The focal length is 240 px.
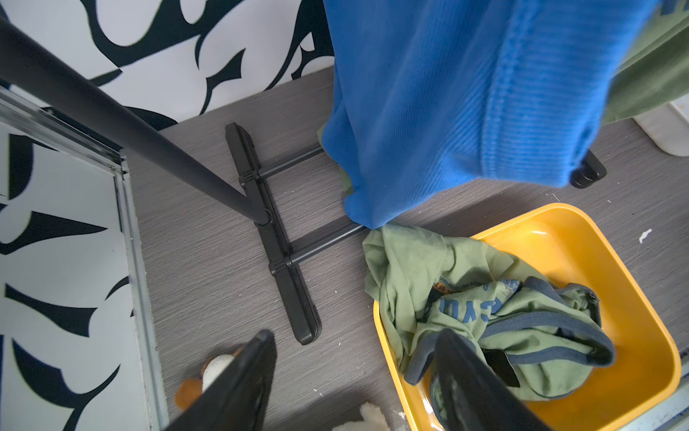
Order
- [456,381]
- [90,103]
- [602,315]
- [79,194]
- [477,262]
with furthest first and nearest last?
1. [79,194]
2. [602,315]
3. [477,262]
4. [90,103]
5. [456,381]

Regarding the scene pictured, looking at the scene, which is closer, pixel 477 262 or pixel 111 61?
pixel 477 262

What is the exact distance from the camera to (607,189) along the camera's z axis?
446mm

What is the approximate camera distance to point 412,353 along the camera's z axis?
33.5cm

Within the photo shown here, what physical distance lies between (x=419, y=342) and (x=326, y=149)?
32.6cm

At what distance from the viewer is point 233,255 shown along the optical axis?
42.4 cm

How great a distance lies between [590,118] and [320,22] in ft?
1.727

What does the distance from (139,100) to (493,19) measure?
0.593 metres

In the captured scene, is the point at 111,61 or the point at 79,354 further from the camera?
the point at 111,61

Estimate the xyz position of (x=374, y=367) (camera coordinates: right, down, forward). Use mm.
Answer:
(35, 228, 368)

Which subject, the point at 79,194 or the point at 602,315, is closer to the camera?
the point at 602,315

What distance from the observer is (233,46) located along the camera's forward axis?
0.438 m

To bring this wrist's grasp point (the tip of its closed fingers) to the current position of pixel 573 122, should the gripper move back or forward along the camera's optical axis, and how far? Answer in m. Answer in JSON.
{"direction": "back", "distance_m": 0.032}

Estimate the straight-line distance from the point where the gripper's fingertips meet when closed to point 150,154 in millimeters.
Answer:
195

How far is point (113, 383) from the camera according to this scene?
376 millimetres

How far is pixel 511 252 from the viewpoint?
0.407m

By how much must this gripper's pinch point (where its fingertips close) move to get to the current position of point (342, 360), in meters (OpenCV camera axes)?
(-0.014, 0.170, 0.276)

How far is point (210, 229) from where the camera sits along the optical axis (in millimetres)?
439

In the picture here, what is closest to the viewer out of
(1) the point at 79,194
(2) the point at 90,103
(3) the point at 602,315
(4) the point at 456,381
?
(4) the point at 456,381

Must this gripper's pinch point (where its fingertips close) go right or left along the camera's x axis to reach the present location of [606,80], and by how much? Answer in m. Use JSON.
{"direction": "right", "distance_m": 0.059}

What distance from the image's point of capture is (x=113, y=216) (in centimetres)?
47.3

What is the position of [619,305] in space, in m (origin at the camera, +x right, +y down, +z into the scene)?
(0.390, 0.134, 0.351)

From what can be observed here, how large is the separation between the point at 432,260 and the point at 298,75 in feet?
1.559

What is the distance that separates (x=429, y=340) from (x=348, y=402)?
0.532 ft

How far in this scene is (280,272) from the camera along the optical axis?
1.226 ft

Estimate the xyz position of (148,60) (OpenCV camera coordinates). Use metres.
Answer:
(-0.337, -0.228, 0.399)

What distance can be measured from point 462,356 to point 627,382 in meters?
0.452
